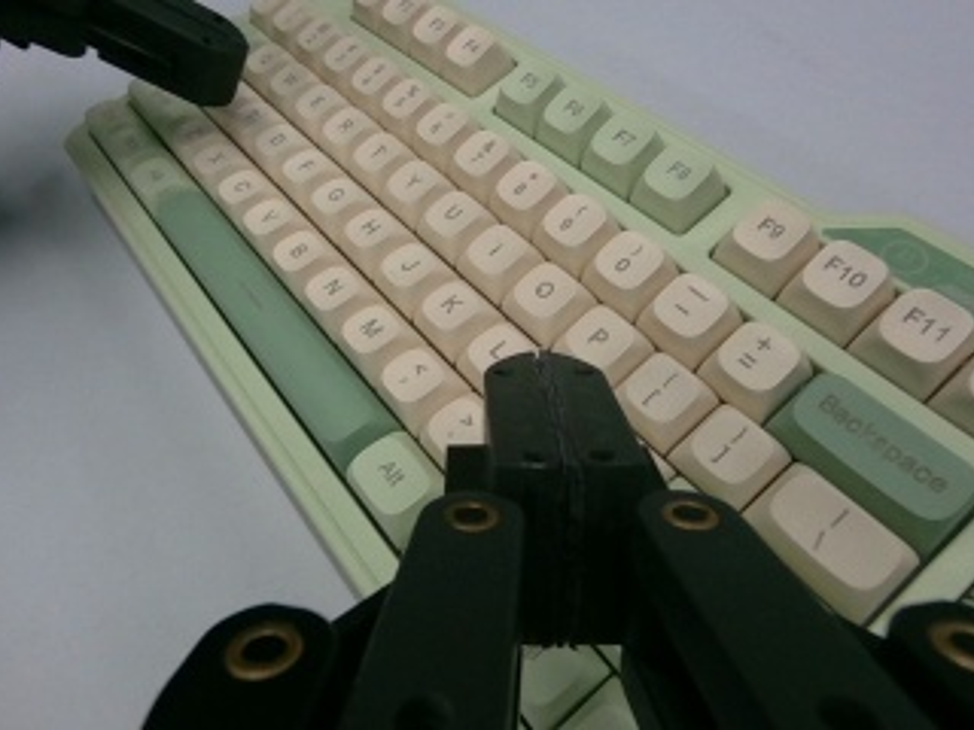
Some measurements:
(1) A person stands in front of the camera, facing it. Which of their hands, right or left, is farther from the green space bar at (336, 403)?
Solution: Left
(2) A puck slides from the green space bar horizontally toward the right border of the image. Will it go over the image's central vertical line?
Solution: Yes
